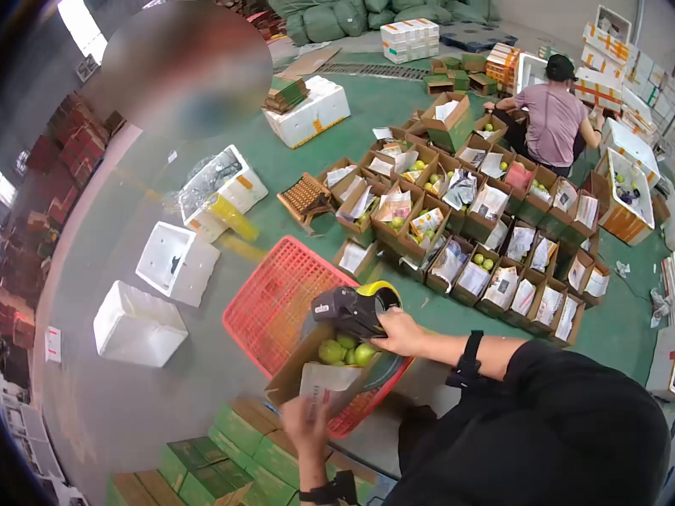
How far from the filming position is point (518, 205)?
1.054 meters

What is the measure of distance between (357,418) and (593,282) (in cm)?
134.7

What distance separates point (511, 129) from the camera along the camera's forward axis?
131.7 centimetres

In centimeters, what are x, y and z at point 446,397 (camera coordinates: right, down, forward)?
(43.4, 60.0, 88.2)

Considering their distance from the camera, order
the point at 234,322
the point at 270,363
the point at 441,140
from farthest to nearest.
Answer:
the point at 441,140 > the point at 234,322 > the point at 270,363

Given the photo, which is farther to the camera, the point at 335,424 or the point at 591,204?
the point at 591,204

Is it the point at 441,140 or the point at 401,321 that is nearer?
the point at 401,321

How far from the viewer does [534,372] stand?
22.4cm

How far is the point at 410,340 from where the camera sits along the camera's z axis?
0.403 metres

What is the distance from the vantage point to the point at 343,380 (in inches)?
20.22

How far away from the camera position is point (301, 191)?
151.9 centimetres

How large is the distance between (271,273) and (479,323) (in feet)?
3.559

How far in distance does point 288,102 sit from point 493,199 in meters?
1.537

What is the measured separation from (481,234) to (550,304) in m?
0.512

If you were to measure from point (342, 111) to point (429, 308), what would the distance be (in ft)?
5.711

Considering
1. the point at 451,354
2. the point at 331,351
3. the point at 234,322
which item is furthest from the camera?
the point at 234,322

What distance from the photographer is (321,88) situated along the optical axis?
1905mm

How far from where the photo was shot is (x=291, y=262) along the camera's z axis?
0.854 m

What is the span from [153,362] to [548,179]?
110.34 inches

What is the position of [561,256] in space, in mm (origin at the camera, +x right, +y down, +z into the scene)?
(1302, 17, 1099)

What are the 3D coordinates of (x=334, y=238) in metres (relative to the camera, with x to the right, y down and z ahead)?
(-0.017, -0.095, 1.651)

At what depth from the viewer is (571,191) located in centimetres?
90.0
